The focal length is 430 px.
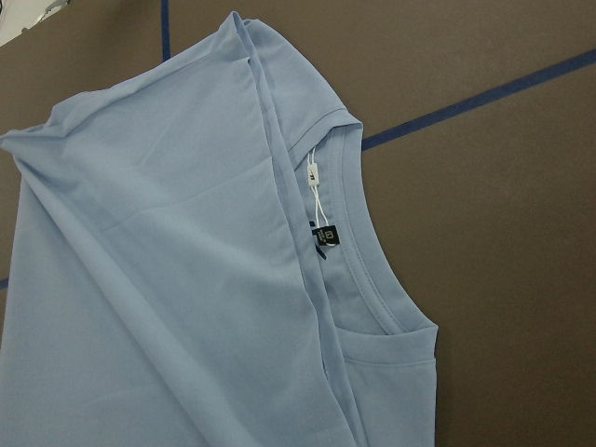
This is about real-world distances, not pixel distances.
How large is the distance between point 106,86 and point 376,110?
1.068ft

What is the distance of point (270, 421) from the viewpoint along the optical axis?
0.884 ft

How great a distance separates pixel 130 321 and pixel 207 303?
71 mm

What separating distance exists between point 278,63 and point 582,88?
0.238 metres

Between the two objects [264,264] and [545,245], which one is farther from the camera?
[264,264]

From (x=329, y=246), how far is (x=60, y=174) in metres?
0.319

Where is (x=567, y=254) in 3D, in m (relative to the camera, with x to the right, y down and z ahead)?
(0.151, 0.018, 0.242)

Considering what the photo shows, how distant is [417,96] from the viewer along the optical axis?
1.053 ft

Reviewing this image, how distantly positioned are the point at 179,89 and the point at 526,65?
310mm

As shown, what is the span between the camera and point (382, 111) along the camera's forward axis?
0.328m

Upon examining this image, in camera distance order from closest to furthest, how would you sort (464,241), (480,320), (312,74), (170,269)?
(480,320)
(464,241)
(170,269)
(312,74)

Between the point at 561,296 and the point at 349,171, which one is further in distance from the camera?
the point at 349,171

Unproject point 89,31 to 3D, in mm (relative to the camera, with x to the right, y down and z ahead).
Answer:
(-267, -244, 548)

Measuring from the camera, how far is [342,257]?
0.294 metres

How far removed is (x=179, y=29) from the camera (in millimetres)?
474

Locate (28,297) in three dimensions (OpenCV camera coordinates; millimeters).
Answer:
(-252, 70, 399)

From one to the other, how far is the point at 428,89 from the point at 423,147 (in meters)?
0.049

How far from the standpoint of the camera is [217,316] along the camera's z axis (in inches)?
12.34

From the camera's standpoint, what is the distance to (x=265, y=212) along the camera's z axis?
1.089 ft

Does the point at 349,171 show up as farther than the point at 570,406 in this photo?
Yes

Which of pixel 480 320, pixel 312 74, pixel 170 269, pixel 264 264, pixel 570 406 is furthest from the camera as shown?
pixel 312 74

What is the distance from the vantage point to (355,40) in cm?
36.6

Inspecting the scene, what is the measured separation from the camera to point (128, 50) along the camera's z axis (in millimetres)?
496
